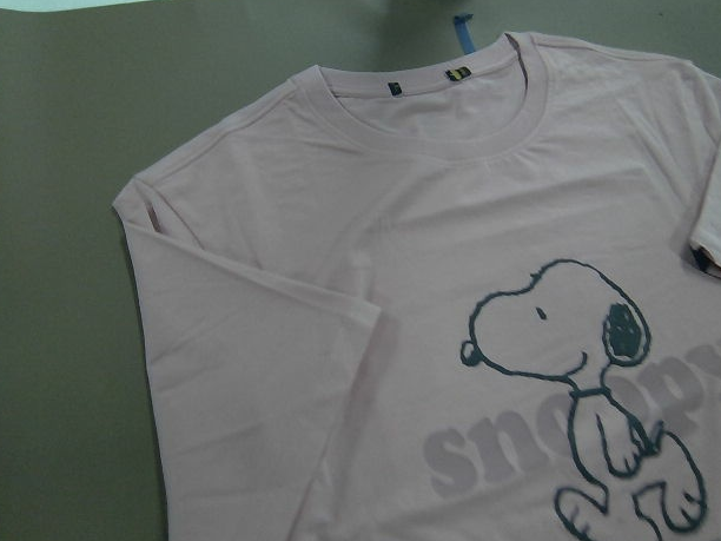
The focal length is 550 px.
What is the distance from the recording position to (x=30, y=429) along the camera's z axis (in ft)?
0.921

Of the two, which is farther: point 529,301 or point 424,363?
point 529,301

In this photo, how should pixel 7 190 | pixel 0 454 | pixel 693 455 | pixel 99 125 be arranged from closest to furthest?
1. pixel 0 454
2. pixel 693 455
3. pixel 7 190
4. pixel 99 125

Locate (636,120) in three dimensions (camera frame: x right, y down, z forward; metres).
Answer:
(0.208, -0.113, 0.413)

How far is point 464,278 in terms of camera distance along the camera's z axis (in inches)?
13.51

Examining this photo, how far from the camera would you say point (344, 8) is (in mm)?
429

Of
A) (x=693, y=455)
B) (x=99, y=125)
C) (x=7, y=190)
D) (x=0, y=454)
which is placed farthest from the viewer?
(x=99, y=125)

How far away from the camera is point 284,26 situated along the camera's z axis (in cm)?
41.6

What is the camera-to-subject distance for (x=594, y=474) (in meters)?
0.300

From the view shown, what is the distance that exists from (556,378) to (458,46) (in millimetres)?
262

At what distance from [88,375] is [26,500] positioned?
0.065 m

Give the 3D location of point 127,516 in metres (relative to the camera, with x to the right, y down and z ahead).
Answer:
(-0.115, 0.122, 0.270)

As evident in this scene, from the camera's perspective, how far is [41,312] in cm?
30.7

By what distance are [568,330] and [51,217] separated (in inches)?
12.66

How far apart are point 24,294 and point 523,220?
0.308m

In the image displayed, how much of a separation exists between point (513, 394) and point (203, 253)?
20.0cm

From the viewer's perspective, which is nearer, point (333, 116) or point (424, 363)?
point (424, 363)

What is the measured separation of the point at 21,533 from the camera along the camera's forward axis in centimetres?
26.1

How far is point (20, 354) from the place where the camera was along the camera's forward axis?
0.972 ft

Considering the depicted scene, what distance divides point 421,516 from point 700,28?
460mm

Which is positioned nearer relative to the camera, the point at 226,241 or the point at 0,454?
the point at 0,454

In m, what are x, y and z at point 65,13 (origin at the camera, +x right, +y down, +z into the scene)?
(-0.215, -0.187, 0.397)

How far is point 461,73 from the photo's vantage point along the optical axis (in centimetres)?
41.3
